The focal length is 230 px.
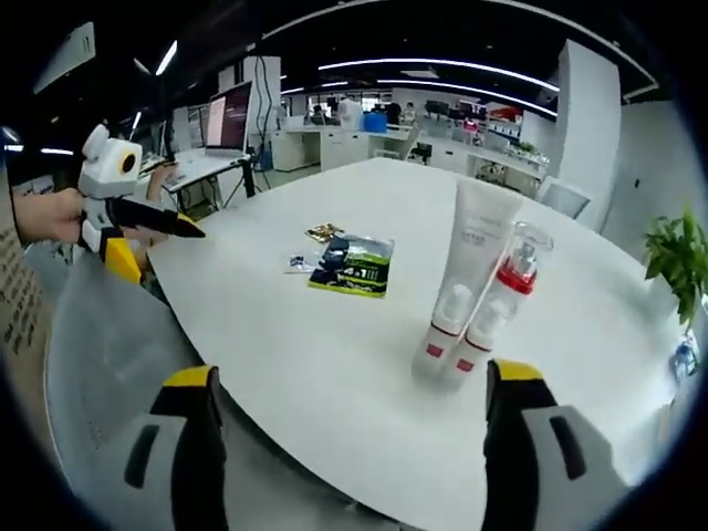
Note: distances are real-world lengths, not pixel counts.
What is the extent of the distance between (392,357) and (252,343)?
0.550 ft

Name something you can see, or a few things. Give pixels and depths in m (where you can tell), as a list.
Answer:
- large white oval desk [277, 331]: 0.272 m
- small gold foil sachet [323, 232]: 0.472 m
- red collar [516, 280]: 0.162 m
- small pale sachet [298, 263]: 0.388 m
- leafy green potted plant [677, 257]

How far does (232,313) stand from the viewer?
11.46 inches

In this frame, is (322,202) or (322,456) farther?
(322,202)

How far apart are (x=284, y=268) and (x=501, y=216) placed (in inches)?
12.74

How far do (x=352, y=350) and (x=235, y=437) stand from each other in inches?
6.59

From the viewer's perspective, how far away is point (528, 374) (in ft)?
0.246

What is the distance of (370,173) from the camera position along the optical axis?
886mm

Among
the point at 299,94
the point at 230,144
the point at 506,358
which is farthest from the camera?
the point at 299,94

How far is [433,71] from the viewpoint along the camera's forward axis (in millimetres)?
3646

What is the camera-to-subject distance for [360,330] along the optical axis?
279 millimetres

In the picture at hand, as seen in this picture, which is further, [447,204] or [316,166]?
[316,166]

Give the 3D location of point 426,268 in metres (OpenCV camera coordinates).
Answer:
(0.126, 0.008, 0.383)

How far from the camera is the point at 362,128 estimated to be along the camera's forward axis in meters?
2.692

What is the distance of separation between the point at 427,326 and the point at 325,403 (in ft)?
0.522

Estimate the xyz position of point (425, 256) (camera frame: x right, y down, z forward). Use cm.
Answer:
(13.4, -1.4, 41.3)

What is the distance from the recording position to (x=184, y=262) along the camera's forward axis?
38.4cm

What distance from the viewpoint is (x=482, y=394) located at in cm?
19.8
